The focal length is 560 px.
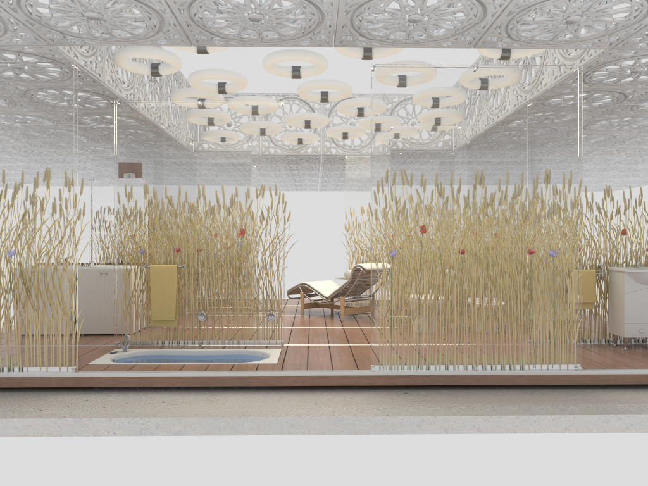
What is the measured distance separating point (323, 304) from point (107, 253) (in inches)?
127

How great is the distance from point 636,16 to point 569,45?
665 millimetres

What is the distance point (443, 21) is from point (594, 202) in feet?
9.66

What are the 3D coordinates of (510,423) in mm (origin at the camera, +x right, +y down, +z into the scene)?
(1359, 1313, 4093)

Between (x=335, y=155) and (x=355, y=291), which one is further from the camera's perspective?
(x=335, y=155)

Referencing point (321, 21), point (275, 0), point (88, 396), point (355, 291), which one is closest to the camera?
point (275, 0)

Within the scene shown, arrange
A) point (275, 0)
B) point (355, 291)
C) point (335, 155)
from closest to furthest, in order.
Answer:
point (275, 0), point (355, 291), point (335, 155)

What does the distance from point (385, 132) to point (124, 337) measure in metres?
3.26

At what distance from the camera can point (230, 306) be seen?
19.6 feet

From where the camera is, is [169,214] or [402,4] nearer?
[402,4]

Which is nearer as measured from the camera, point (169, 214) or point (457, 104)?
point (457, 104)

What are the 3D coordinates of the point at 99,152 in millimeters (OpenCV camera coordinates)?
(-2880, -1163, 7185)

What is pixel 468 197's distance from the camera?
4.77 metres

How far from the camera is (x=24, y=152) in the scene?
4693mm

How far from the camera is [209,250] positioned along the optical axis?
19.6 ft

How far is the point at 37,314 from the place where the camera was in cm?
470

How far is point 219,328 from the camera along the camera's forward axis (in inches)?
235

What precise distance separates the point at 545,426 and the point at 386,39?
3.29 m

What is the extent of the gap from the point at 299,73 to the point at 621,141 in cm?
361

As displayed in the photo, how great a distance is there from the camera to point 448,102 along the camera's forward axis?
4763 mm

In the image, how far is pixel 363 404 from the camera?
439 cm

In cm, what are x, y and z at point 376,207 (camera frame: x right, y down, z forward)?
(45, -30, 475)

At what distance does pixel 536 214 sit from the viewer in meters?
4.78
